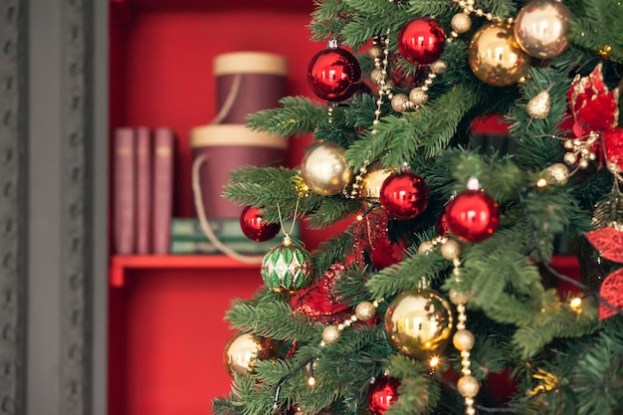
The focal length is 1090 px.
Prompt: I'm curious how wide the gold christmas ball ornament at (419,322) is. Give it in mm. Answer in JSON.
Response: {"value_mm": 67}

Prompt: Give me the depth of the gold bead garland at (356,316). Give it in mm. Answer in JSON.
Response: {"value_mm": 1222}

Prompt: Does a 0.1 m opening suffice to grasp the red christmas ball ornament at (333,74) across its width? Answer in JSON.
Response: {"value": true}

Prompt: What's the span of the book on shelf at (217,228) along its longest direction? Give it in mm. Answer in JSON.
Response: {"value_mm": 240}

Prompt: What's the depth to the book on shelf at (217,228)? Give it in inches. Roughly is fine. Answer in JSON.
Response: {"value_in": 81}

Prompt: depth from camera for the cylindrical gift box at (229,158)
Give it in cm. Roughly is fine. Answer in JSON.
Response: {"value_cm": 203}

